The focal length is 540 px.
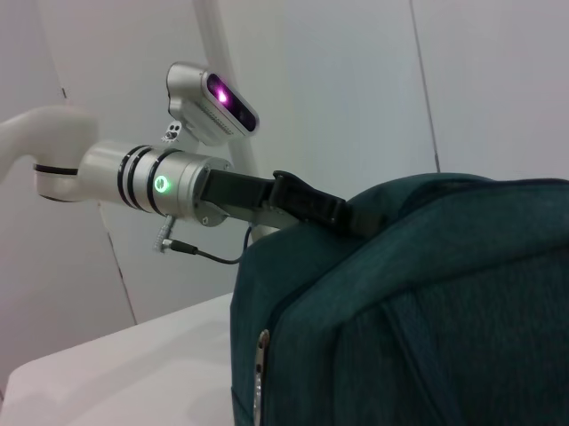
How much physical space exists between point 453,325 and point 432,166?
49.0 cm

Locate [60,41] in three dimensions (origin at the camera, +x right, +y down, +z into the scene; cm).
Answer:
(-58.9, -44.5, 138.9)

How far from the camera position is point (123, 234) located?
1491 mm

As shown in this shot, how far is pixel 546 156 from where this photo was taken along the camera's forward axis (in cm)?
55.0

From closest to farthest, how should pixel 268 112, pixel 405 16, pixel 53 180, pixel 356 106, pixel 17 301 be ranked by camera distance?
pixel 53 180, pixel 405 16, pixel 356 106, pixel 268 112, pixel 17 301

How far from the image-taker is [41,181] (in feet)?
1.849

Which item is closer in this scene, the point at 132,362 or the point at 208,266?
the point at 132,362

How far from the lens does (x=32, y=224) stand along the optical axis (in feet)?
4.743

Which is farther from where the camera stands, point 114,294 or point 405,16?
point 114,294

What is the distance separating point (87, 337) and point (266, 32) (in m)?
0.981

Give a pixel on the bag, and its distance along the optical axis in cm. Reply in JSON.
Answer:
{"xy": [428, 301], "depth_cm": 25.6}

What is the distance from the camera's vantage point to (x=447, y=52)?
632 mm

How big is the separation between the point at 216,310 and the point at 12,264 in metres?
0.948

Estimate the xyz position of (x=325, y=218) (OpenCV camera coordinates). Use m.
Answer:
(0.026, 0.003, 0.399)

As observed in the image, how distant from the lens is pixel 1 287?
145.2cm

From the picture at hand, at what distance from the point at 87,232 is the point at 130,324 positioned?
29.0cm

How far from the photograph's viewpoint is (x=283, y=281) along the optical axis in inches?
12.32

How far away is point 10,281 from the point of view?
145.5 centimetres
